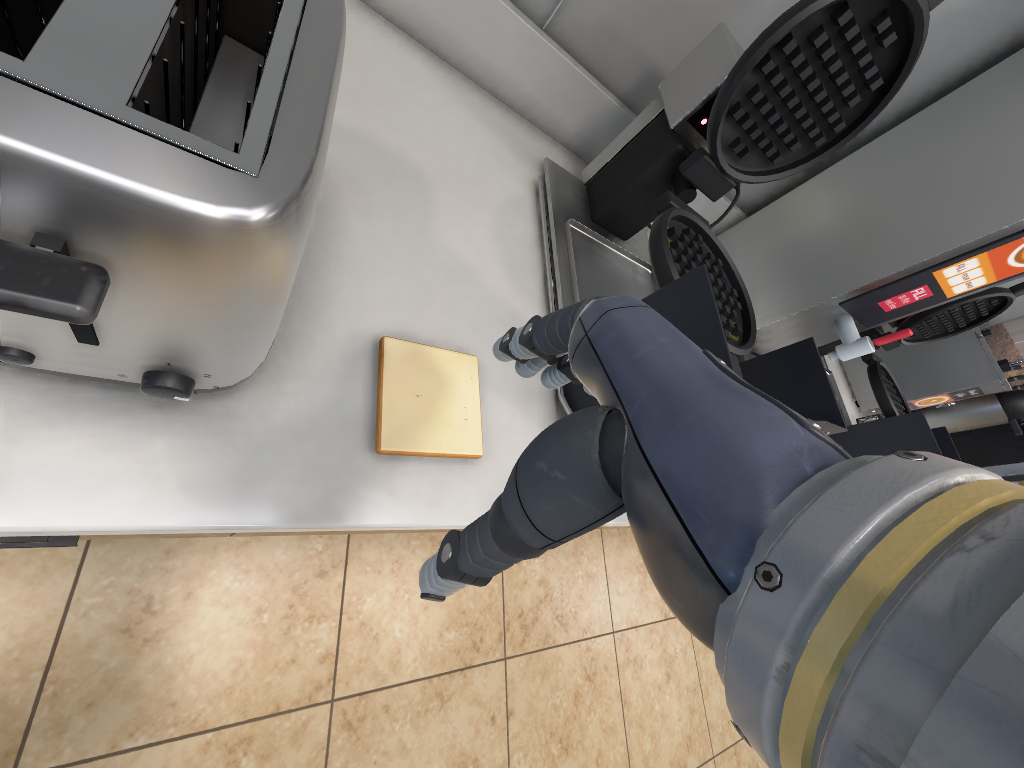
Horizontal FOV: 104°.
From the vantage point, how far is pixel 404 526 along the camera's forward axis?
0.32 meters

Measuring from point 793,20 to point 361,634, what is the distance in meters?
1.39

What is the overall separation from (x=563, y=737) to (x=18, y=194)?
172.3 centimetres

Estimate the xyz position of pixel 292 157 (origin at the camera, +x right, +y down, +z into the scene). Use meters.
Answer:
(-0.093, -0.096, 0.170)

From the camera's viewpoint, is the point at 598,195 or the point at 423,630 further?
the point at 423,630

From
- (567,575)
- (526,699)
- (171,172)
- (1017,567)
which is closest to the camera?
(1017,567)

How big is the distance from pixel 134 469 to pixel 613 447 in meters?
0.29

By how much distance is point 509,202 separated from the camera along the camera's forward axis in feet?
1.80

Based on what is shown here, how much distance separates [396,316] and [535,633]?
4.468ft

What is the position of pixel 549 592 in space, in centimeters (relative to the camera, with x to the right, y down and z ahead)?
(13.6, 75.7, 145.8)

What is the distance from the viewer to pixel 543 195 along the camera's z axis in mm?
580

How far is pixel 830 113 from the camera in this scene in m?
0.46

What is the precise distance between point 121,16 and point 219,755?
1.24 m

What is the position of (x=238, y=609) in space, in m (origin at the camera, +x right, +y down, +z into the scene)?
(-0.637, 0.525, 0.935)

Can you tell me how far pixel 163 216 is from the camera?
139 mm

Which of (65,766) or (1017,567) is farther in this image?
(65,766)

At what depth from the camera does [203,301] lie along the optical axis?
0.574 feet

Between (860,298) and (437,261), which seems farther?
(860,298)

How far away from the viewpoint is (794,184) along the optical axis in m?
0.82

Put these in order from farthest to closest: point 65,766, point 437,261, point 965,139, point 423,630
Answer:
point 423,630 > point 65,766 > point 965,139 > point 437,261

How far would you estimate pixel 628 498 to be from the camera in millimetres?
87

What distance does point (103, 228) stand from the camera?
137mm

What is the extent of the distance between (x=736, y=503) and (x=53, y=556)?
4.061ft
